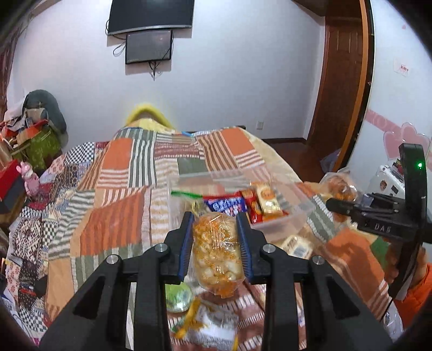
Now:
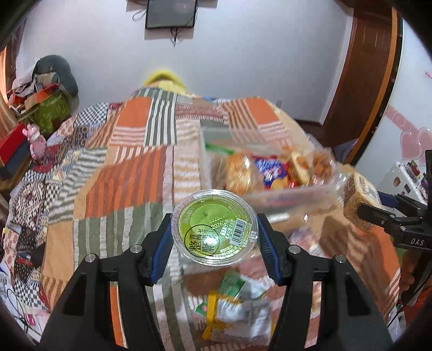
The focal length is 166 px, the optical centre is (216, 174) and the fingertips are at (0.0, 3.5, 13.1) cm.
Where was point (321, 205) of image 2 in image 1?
[290, 231]
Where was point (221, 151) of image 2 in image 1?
[186, 196]
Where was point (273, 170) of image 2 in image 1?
[234, 207]
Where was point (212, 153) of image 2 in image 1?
[178, 198]
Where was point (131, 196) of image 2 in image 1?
[117, 238]
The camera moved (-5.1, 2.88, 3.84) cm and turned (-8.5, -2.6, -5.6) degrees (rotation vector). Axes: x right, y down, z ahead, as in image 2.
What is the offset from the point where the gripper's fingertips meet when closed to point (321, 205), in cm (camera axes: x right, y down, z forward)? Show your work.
Match in image 1: (290, 231)
Lens distortion: too large to triangulate
Depth by eye ≈ 25.4 cm
Right of the camera ≈ 19.2 cm
Down from the camera ≈ 5.6 cm
From the fingertips = (right, down, depth) - fingertips = (19.2, 5.6, 25.4) - (0.0, 3.5, 13.1) = (19.2, 2.1, 12.3) cm
Is that point where the fingertips would close? no
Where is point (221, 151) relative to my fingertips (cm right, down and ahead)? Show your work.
Match in image 1: (186, 196)
Lens distortion: small
Without the rotation = (186, 196) rotated by (8.5, 2.6, 5.6) degrees = (193, 169)
Shift in x = 193 - 221 = -28 px
Pixels from centre = 193 - 216 = -23 px
Depth = (focal length × move right - pixels from centre × move ahead) / shift = (166 × (-5.1) - (-23) × 3.84) / (-28) = (-846.6 - (-88.32)) / (-28) = -758.28 / (-28) = 27.1 cm
Right of the camera = (x - centre x) × depth / focal length = (221 - 216) × 27.1 / 166 = 0.8 cm
Down from the camera = (y - centre y) × depth / focal length = (151 - 174) × 27.1 / 166 = -3.8 cm
From the fingertips = (right, down, depth) - fingertips = (0.8, -3.8, 27.1) - (0.0, 3.5, 13.1) = (0.8, -7.3, 14.0) cm
Is that point where the fingertips would close? no
